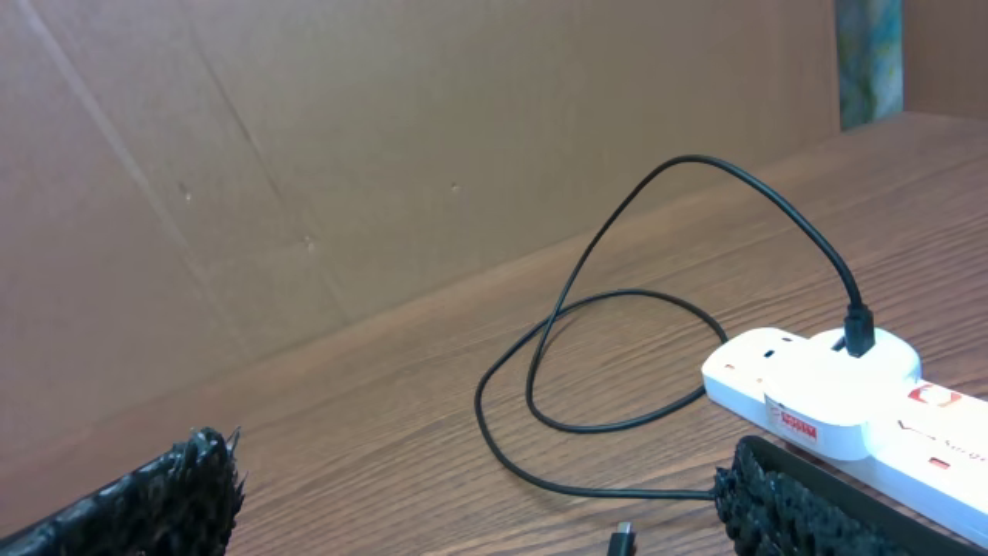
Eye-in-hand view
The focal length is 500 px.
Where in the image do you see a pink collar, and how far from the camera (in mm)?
not found
The red label @ column 798, row 425 — how far ahead of the fingertips along the approach axis?
126 millimeters
